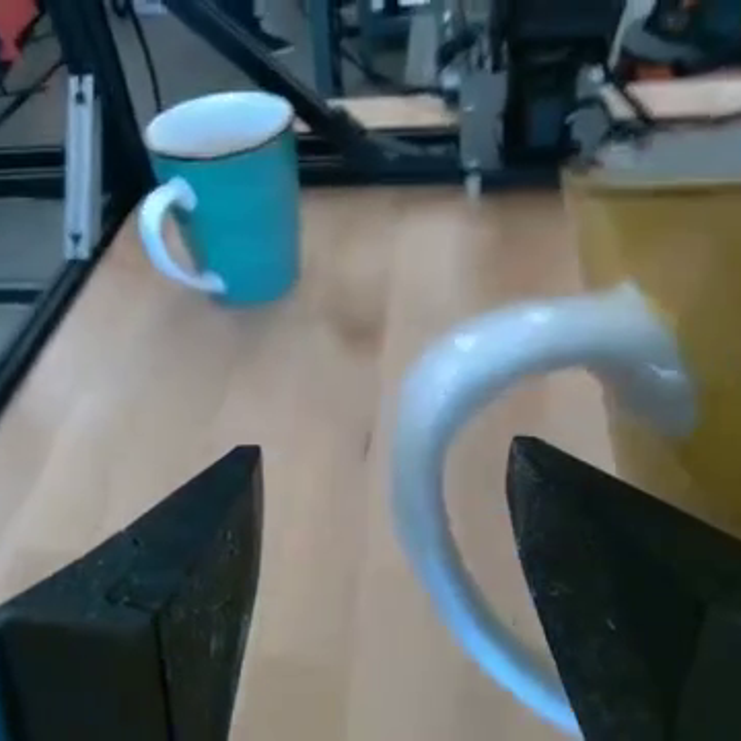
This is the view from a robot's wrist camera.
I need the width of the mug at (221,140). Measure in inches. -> Probably around 3.8 inches.
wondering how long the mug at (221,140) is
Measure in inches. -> I'd put the mug at (221,140) at 5.4 inches.
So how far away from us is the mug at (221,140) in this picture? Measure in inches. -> It's roughly 15.7 inches from the lens.
